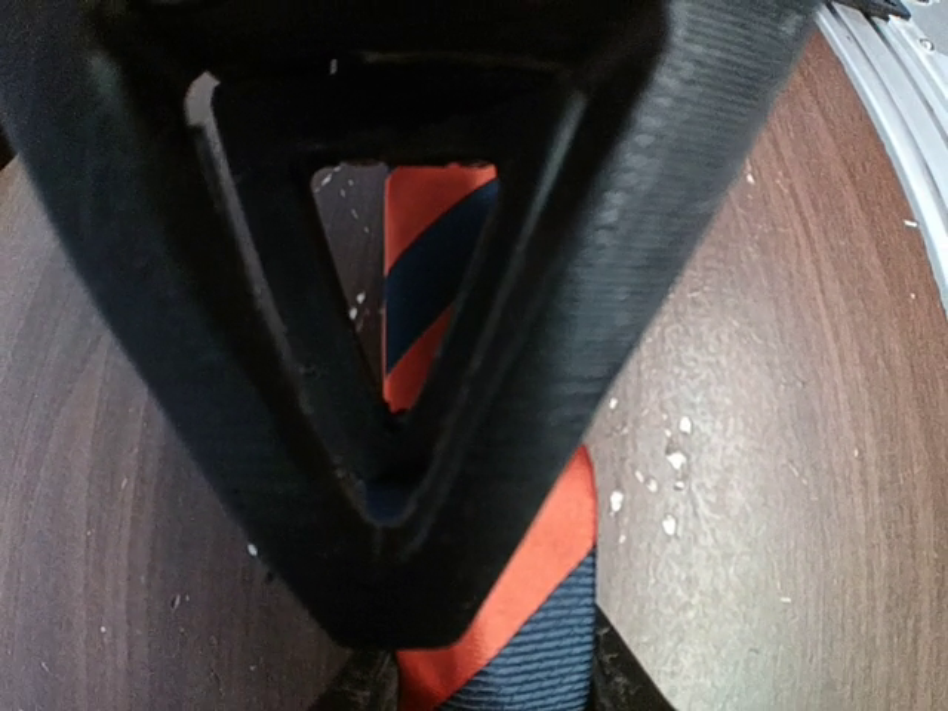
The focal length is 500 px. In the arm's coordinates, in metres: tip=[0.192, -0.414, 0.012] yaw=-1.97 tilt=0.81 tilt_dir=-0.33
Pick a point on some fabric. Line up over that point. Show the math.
Fabric: at (522, 658)
Spot straight below the gripper: (492, 628)
Error right in the picture ≈ 0.006 m
Error up in the picture ≈ 0.000 m
Picture right, in the arm's axes = (cos(yaw), sin(yaw)) = (cos(-1.97), sin(-1.97)) = (-0.389, -0.921)
Picture up, in the arm's axes = (-sin(yaw), cos(yaw)) = (0.921, -0.389)
Move = error right * picture right + error up * picture up = 0.006 * (-0.389, -0.921) + 0.000 * (0.921, -0.389) = (-0.002, -0.006) m
Goal = tip + move = (0.192, -0.414) + (-0.002, -0.006) = (0.190, -0.420) m
Length of the move = sqrt((-0.002)^2 + (-0.006)^2) = 0.006 m
Lined up to begin with (within 0.02 m)? 0.006 < 0.02, so yes
